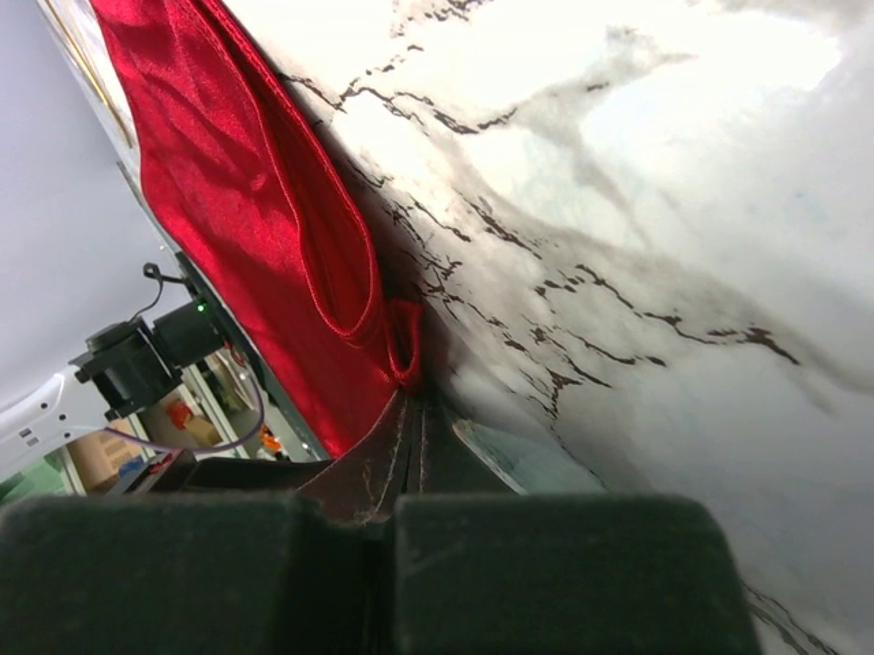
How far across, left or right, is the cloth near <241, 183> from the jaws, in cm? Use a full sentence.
Measured left/right from the fingertips, the cloth near <241, 183> sits 6.7 centimeters left.
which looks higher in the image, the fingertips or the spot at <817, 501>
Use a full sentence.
The fingertips are higher in the image.
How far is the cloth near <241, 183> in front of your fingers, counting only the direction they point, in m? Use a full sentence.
Only counting the approach direction, the cloth near <241, 183> is forward of the fingertip plane by 0.087 meters.
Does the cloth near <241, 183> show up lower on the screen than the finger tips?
No.
